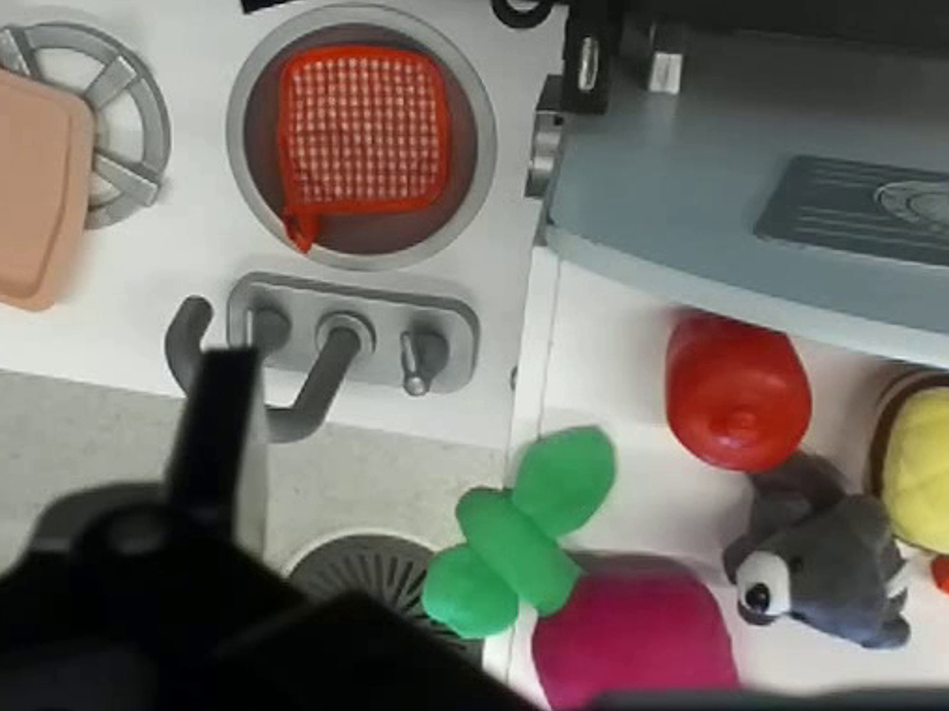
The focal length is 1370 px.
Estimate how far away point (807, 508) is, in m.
0.390
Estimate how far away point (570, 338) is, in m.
0.421
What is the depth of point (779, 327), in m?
0.361
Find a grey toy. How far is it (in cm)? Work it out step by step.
Pixel: (817, 560)
Edges: (746, 532), (902, 564)
Size in the image = √((902 - 746)² + (564 - 532)²) = 159 px
Physical size ≈ 4.6 cm
Distance = focal length · physical size / size in the image = 1370 · 4.6 / 159 = 39.6 cm
